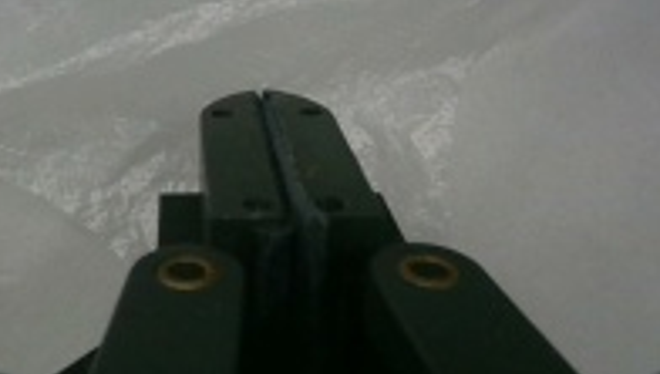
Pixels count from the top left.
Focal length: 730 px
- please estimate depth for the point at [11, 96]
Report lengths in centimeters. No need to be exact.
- 11 cm
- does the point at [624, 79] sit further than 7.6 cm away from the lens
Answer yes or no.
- Yes
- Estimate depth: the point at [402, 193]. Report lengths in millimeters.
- 119 mm
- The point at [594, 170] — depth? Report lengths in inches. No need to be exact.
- 5 in
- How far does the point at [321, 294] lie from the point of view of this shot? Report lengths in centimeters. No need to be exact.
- 8 cm
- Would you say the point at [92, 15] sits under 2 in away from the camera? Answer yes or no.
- No
